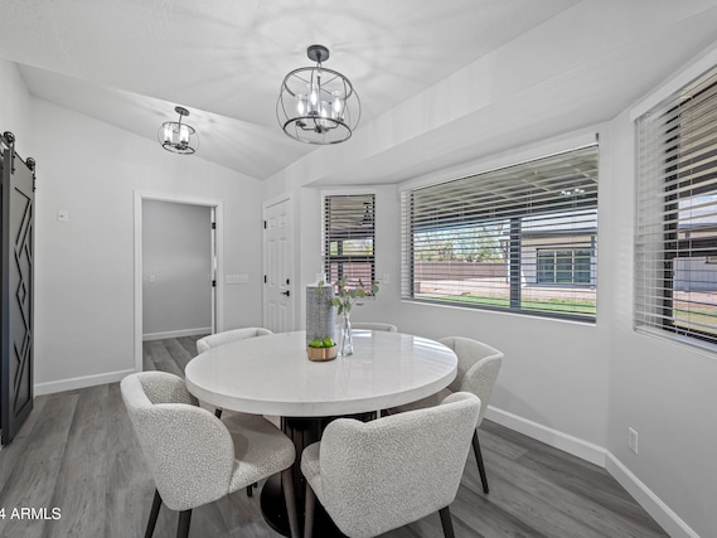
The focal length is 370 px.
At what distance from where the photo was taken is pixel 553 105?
1933 millimetres

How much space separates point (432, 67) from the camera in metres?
2.12

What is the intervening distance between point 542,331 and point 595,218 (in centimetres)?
81

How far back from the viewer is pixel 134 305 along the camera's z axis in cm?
410

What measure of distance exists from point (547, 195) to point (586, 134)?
445 millimetres

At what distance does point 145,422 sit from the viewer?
122 cm

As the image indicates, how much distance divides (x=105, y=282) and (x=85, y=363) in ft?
2.69

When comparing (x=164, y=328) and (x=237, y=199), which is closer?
(x=237, y=199)

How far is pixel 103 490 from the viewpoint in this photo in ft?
6.65

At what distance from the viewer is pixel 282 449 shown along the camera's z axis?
1495 mm

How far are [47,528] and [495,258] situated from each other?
301 cm

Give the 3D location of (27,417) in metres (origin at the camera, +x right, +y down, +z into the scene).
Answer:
(-2.58, 1.16, 3.04)

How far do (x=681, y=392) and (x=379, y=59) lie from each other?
222cm

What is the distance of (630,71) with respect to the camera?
159 cm

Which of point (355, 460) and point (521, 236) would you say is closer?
point (355, 460)

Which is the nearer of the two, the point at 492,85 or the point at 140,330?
the point at 492,85

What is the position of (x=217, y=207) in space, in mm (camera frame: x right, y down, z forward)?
(-1715, -754, 4662)

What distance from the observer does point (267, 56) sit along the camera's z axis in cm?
213

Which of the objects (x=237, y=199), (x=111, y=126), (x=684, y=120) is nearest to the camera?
(x=684, y=120)

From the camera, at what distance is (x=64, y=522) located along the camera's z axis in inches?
70.5

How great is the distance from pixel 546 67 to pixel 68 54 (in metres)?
2.62

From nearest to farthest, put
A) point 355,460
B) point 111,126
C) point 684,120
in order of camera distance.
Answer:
point 355,460 < point 684,120 < point 111,126

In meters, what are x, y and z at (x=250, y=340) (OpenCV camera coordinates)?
(-0.65, 0.43, 2.29)
